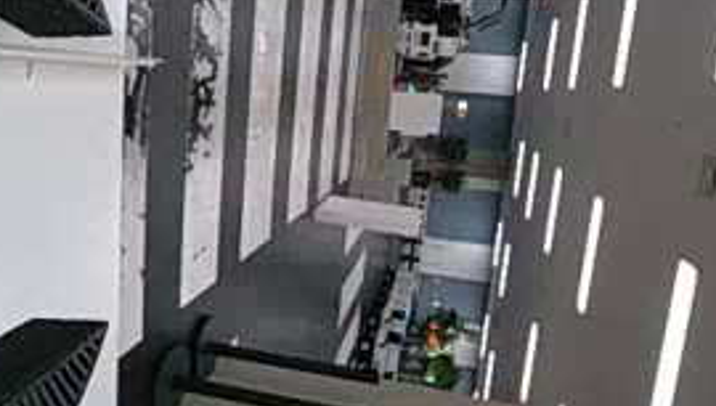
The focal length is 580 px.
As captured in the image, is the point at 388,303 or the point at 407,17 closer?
the point at 407,17

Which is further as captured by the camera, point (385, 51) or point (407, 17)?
point (407, 17)

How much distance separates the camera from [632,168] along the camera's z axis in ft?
17.314

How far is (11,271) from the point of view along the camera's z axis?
0.454 m

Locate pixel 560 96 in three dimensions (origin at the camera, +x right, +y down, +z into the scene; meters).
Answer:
(3.061, -1.625, 8.932)

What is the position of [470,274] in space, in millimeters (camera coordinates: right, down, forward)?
(2658, 1694, 14099)

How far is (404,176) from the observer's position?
8.941 metres

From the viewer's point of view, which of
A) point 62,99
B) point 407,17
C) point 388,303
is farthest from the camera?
point 388,303

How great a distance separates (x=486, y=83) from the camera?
1329.0 cm

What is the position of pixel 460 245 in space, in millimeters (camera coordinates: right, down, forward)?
(2402, 995, 14032)

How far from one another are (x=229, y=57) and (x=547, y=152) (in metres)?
7.769

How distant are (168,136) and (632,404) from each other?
13.506ft

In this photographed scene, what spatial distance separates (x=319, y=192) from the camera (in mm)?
5088

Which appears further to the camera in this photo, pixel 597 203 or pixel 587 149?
pixel 587 149

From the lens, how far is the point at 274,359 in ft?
9.147

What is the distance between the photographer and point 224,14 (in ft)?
8.481

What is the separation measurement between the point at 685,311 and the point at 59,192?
4.166 m

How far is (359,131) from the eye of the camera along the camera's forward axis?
6789mm

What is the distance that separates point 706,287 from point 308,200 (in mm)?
2782

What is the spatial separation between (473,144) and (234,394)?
11820mm

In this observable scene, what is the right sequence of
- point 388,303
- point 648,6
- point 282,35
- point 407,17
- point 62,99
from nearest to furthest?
point 62,99 < point 282,35 < point 648,6 < point 407,17 < point 388,303

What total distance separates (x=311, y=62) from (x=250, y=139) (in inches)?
51.27

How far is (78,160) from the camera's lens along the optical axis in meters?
0.518
